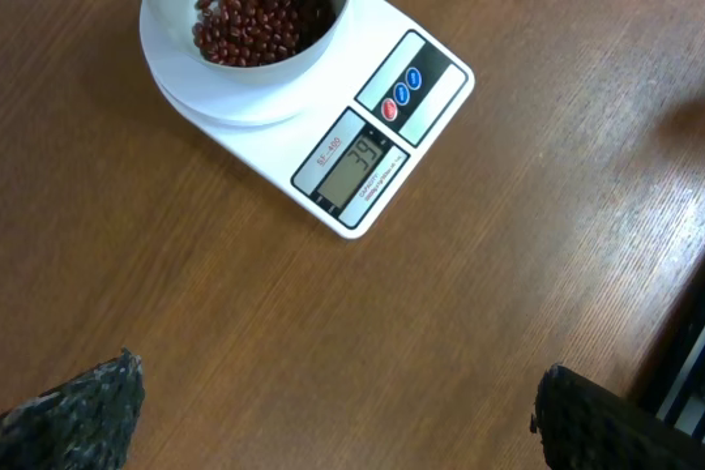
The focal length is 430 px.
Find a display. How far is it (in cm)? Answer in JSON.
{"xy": [359, 161], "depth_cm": 29.4}
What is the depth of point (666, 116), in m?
0.321
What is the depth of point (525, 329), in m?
0.301
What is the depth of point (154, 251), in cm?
30.2
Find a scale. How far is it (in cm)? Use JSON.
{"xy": [333, 131], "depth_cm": 29.2}
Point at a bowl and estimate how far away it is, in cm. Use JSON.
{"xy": [179, 25], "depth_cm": 25.9}
